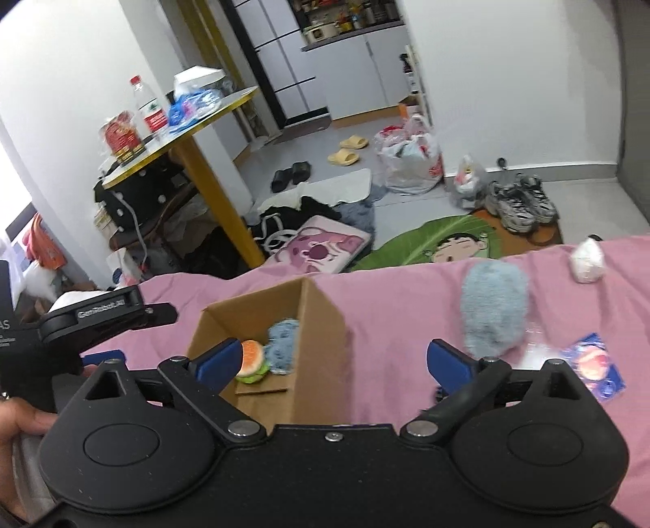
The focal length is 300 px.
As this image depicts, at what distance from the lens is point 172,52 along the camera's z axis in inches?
44.65

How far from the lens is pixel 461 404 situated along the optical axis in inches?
2.58

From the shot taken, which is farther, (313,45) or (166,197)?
(313,45)

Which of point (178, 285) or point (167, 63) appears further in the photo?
point (167, 63)

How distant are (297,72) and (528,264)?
2911mm

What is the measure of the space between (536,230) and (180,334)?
1127 mm

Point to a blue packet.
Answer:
(595, 366)

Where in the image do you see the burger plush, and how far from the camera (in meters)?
(253, 362), 0.339 meters

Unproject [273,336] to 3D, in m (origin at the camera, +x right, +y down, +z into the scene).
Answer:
(-0.072, 0.080, 0.350)

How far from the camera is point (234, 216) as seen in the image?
1.032 meters

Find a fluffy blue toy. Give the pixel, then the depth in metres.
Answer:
[496, 309], 0.246 metres

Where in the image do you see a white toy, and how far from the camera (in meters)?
(587, 260), 0.261 meters

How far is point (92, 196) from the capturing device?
113.3 cm

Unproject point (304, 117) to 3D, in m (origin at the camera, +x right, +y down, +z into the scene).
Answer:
(-0.301, -1.546, 2.808)

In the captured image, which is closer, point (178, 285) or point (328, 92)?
point (178, 285)

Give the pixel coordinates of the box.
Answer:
(321,321)

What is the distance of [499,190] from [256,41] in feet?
8.721

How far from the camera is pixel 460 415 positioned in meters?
0.061

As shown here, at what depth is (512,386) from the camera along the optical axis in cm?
7.7

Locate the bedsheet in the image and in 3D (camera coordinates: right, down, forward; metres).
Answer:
[406, 301], at (0.090, 0.039, 0.367)

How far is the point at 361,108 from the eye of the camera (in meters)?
2.196

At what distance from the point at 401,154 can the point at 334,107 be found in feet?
4.503

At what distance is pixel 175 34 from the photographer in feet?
6.291
